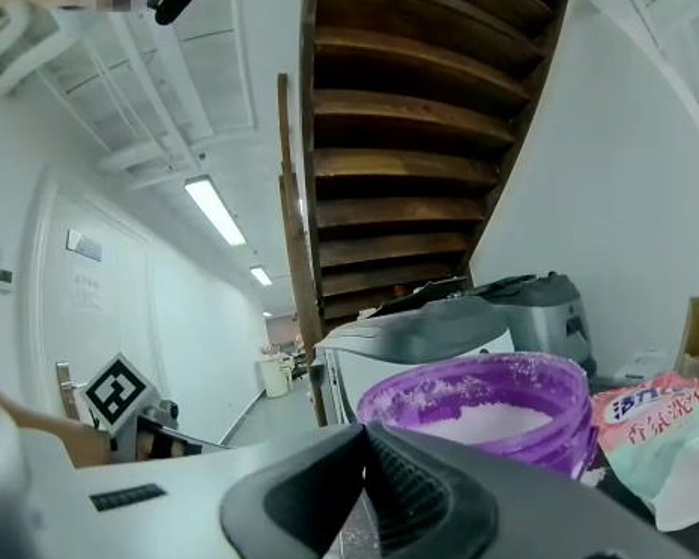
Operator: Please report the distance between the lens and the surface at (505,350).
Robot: 0.518 m.
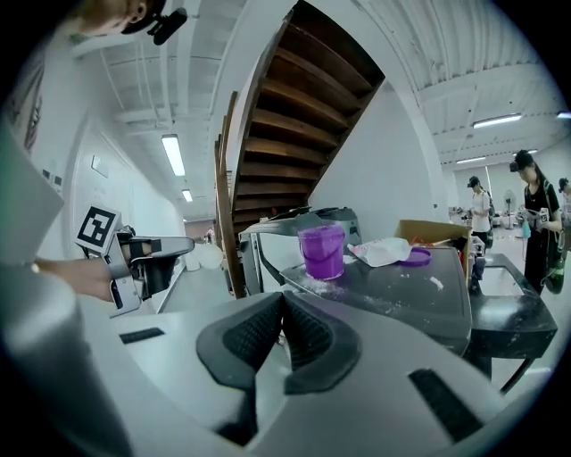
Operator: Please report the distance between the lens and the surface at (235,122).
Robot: 1.221 m.
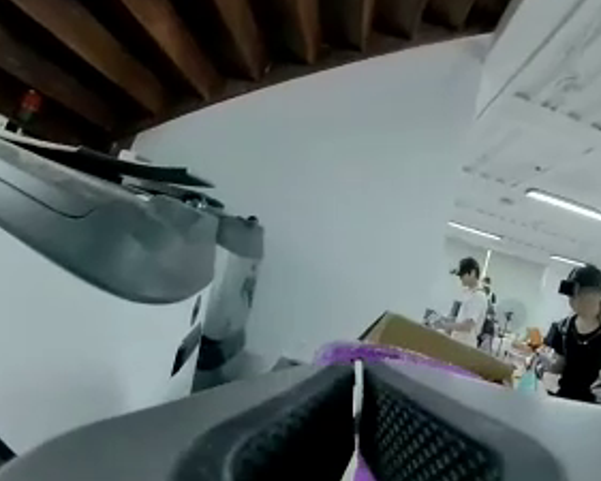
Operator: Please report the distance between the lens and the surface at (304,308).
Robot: 1.506 m.
